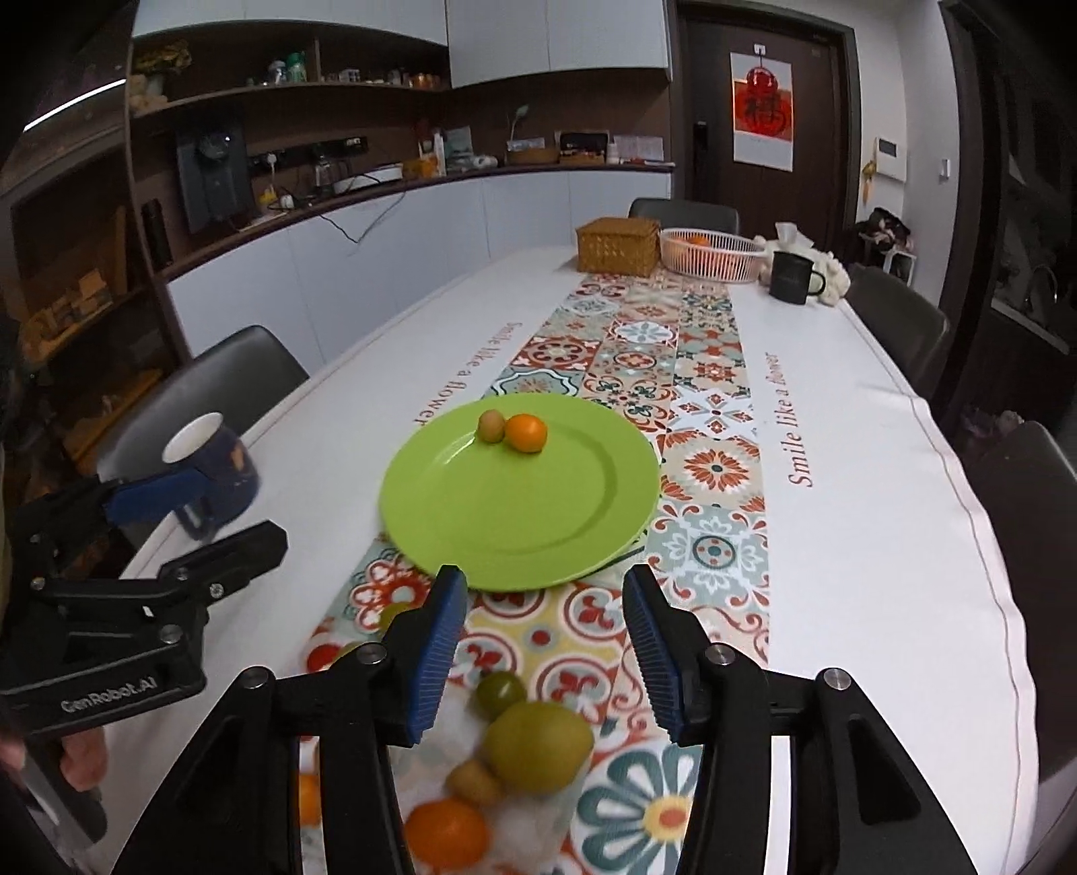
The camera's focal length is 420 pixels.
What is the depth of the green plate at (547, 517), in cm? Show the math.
Real size ≈ 21.1 cm
Edge pixels: (381, 492), (658, 492)
Size in pixels = 658 − 381 = 277 px
Distance = focal length × real size / size in pixels = 420 × 21.1 / 277 = 32.0 cm
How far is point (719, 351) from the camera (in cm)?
50.3
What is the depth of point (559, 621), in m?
0.241
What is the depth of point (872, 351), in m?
0.520
